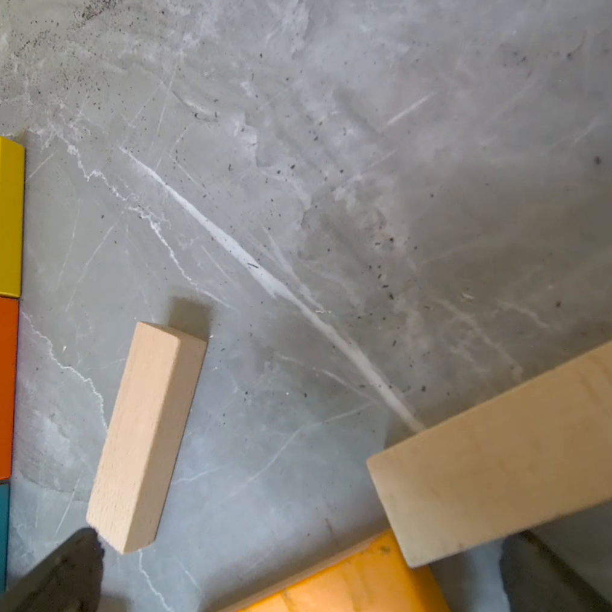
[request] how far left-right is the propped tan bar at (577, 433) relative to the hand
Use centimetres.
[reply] right 5.8 centimetres
